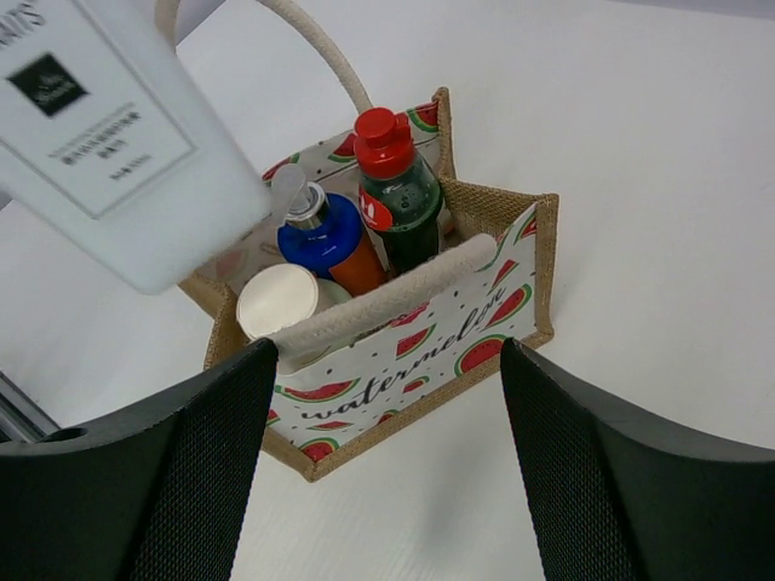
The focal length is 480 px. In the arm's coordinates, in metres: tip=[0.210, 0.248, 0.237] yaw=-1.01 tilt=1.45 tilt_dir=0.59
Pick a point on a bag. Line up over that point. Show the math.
Bag: pixel (442, 320)
Going straight down, the gripper lands at: (466, 479)
Gap right in the image ~ 0.005 m (measured in the arm's xy plane; from this camera angle, the point appears left of the landing spot)
Gap up in the image ~ 0.062 m
Image right, in the arm's axes = (cos(yaw), sin(yaw)) = (cos(-1.01), sin(-1.01)) = (0.532, -0.847)
Image up, in the arm's axes = (-sin(yaw), cos(yaw)) = (0.847, 0.532)
Move = gap right * image right + gap up * image up = 0.005 * (0.532, -0.847) + 0.062 * (0.847, 0.532) = (0.055, 0.029) m
New position = tip + move = (0.210, 0.248) + (0.055, 0.029) = (0.265, 0.277) m
Distance to move = sqrt(0.055**2 + 0.029**2) = 0.062 m
Lined up before moving (within 0.02 m)? 0.062 >= 0.02, so no
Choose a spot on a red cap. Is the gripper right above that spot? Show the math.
Red cap: pixel (383, 133)
Going straight down, the gripper lands at: (466, 479)
Gap right in the image ~ -0.008 m
Gap up in the image ~ 0.123 m
Image right, in the arm's axes = (cos(yaw), sin(yaw)) = (cos(-1.01), sin(-1.01)) = (0.532, -0.847)
Image up, in the arm's axes = (-sin(yaw), cos(yaw)) = (0.847, 0.532)
Move = gap right * image right + gap up * image up = -0.008 * (0.532, -0.847) + 0.123 * (0.847, 0.532) = (0.100, 0.072) m
New position = tip + move = (0.210, 0.248) + (0.100, 0.072) = (0.310, 0.320) m
Distance to move = sqrt(0.100**2 + 0.072**2) = 0.123 m
Lined up (within 0.02 m)? 0.123 >= 0.02, so no
